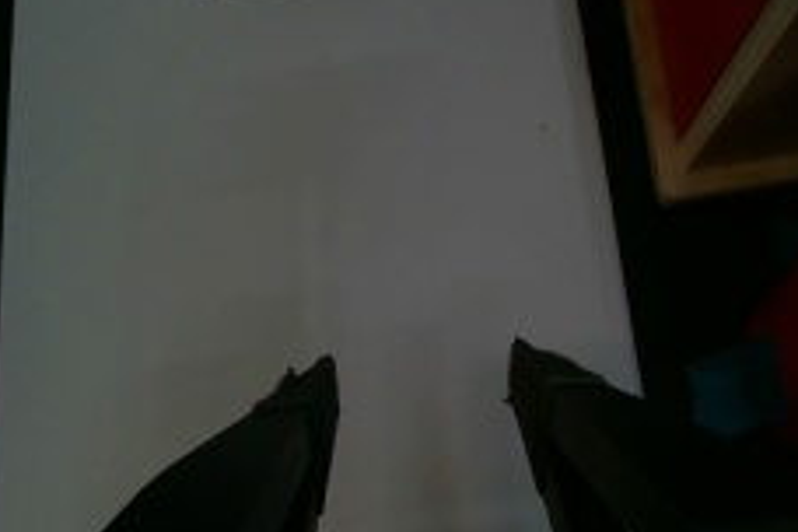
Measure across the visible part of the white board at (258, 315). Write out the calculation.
Real size: about 26.3 cm
Endpoints: (1, 315), (624, 315)
Apparent size = 624 - 1 = 623 px
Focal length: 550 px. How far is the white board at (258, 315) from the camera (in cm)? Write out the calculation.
Depth = focal length * real size / apparent size = 550 * 26.3 / 623 = 23.2 cm
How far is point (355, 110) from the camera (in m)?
0.241
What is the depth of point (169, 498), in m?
0.082
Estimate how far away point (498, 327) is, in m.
0.215
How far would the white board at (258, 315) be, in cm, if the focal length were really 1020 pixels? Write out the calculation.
Depth = focal length * real size / apparent size = 1020 * 26.3 / 623 = 43.1 cm
